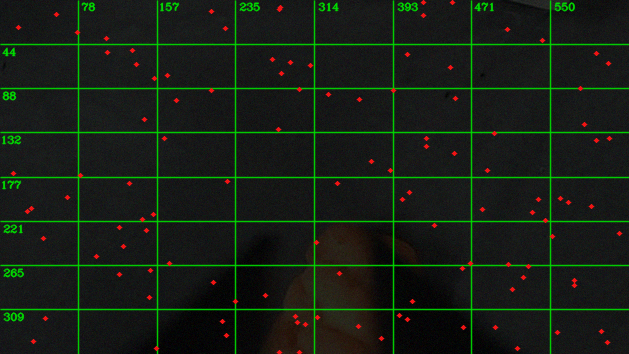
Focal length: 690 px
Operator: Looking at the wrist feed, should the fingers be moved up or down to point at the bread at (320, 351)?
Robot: down
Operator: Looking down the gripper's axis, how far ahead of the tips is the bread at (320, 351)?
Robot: roughly 12.3 cm
